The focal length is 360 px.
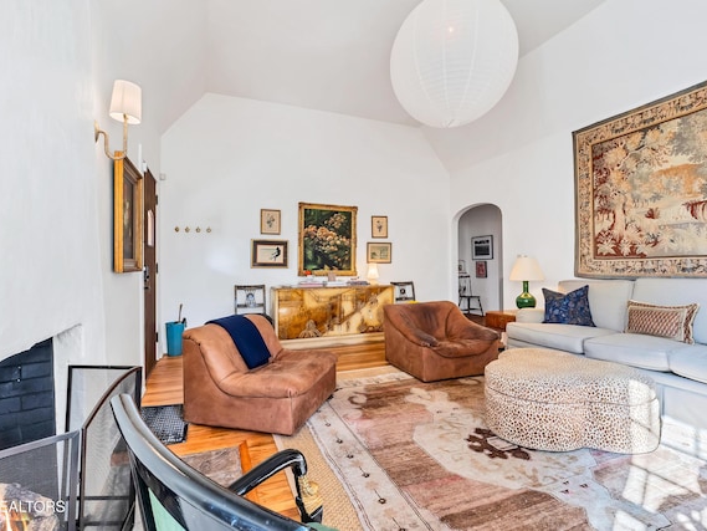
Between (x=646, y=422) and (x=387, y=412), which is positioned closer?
(x=646, y=422)

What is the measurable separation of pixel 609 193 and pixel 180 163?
17.5 feet

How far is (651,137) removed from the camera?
359 cm

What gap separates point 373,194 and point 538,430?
15.0ft

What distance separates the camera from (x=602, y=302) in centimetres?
374

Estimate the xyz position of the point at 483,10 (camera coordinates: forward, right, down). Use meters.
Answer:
(2.28, 0.82, -1.61)

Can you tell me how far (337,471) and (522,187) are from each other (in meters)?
4.60

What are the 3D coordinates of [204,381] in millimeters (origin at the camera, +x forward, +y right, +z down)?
(2450, -1023, 791)

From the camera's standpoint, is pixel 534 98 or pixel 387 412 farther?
pixel 534 98

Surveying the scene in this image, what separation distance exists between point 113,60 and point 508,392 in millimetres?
3241

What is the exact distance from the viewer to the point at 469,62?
2414 mm

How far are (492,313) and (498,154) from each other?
247cm

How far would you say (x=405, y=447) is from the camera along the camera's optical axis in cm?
222

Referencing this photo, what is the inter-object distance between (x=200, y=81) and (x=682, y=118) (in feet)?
17.1

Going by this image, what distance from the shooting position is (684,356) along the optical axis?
2535 mm

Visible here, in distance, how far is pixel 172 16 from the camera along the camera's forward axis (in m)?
2.86

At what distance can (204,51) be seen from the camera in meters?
4.03

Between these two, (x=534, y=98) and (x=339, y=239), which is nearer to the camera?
(x=534, y=98)

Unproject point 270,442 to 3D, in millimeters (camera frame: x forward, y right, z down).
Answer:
(2300, -536, 1133)

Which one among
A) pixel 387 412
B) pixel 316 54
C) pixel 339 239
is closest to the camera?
pixel 387 412

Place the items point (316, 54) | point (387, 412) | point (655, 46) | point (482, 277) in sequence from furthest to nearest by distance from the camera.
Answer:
point (482, 277), point (316, 54), point (655, 46), point (387, 412)

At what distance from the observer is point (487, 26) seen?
2315 millimetres

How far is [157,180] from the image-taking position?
15.4ft
